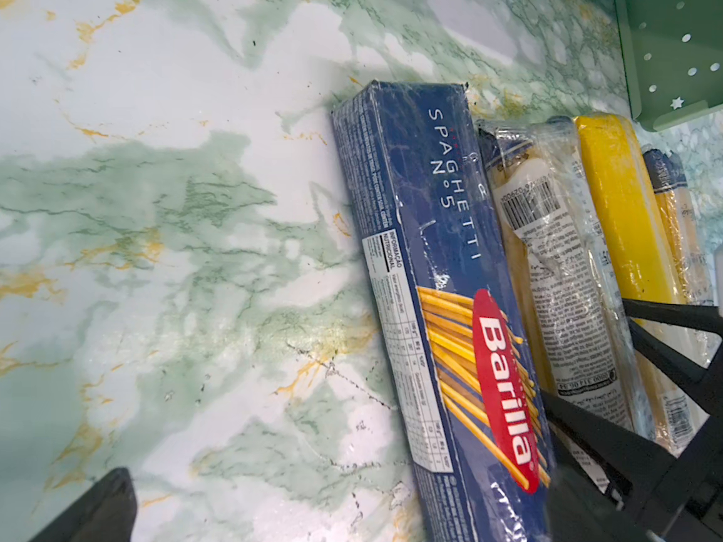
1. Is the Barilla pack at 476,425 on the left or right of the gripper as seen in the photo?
right
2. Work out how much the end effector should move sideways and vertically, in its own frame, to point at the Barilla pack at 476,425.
6 cm right, 5 cm down
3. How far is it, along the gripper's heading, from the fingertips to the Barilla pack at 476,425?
6 cm
